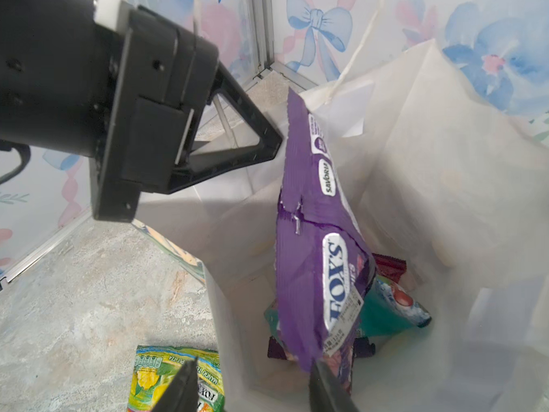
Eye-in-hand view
- Note to self: check how much farther point (x=195, y=336) is from the camera than point (x=371, y=165).
Options: 0.13 meters | 0.09 meters
- 0.09 meters
- does the small red packet seen at (x=390, y=265) exceed 0.7 meters in distance from the camera
Options: No | Yes
- No
- depth from camera for point (x=20, y=13)
Options: 0.08 meters | 0.04 meters
- 0.08 meters
- Who is nearer to the camera, the teal packet seen at (x=395, y=305) or point (x=262, y=1)?
Options: the teal packet seen at (x=395, y=305) | point (x=262, y=1)
- the teal packet seen at (x=395, y=305)
